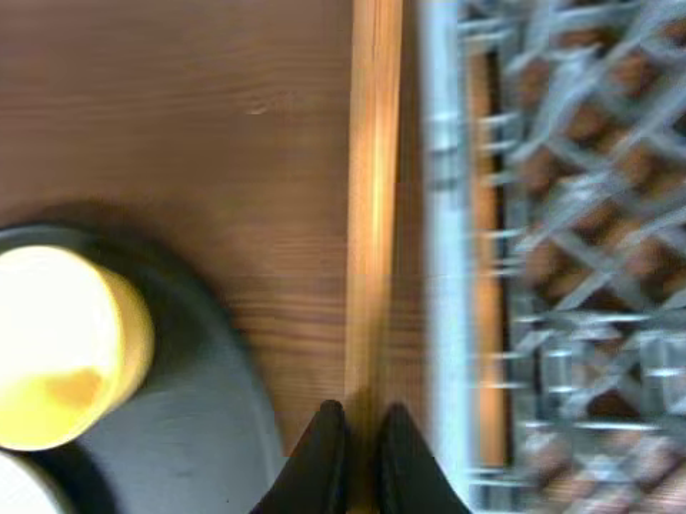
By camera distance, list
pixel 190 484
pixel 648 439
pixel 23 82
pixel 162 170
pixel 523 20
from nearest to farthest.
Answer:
pixel 648 439, pixel 523 20, pixel 190 484, pixel 162 170, pixel 23 82

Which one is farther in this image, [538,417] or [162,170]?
[162,170]

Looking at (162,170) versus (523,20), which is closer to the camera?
(523,20)

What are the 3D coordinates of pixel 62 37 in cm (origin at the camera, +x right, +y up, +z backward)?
(-22.1, 17.3, -37.1)

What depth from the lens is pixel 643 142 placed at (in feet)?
0.816

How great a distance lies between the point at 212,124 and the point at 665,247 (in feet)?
0.962

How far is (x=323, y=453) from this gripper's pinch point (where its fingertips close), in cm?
2.5

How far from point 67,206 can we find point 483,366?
31.3 centimetres

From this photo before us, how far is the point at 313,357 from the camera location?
0.960ft

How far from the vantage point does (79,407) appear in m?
0.311

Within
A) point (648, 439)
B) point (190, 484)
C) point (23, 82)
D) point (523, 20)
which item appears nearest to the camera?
point (648, 439)

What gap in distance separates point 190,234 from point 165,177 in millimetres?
47

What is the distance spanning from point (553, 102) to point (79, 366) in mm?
350

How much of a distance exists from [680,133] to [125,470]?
39.7 cm

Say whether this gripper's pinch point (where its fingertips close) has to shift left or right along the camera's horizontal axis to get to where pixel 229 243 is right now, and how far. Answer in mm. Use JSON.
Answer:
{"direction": "left", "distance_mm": 80}

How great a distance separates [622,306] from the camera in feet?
0.791

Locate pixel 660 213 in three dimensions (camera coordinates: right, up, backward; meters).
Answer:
(0.173, 0.024, -0.243)

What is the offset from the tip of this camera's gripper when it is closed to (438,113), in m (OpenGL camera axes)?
(0.035, 0.093, -0.092)

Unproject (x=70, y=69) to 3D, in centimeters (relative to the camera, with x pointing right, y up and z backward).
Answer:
(-21.1, 14.6, -36.5)

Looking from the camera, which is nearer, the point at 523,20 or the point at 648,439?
the point at 648,439

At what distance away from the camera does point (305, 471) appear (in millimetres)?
65

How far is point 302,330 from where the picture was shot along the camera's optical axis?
296 mm

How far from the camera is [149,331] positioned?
0.309 m

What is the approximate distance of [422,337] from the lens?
27.8 centimetres

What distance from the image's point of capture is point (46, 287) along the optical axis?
1.045 feet

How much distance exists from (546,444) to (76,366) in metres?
0.305

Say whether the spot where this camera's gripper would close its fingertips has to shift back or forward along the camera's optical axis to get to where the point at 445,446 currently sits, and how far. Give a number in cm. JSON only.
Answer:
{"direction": "forward", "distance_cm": 7.6}
